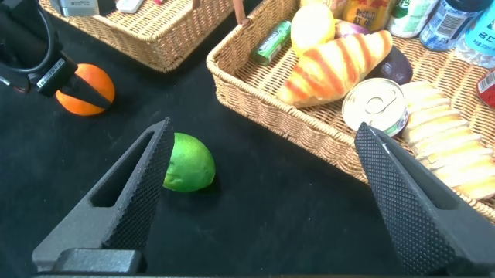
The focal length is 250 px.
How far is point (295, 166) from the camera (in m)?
0.31
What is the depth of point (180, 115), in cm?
36.3
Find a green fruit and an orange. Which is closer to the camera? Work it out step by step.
Green fruit: pixel (189, 176), depth ~ 26.8 cm
Orange: pixel (90, 72), depth ~ 34.8 cm
Comparison: 26.8 < 34.8
Answer: green fruit
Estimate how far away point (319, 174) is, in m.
0.31
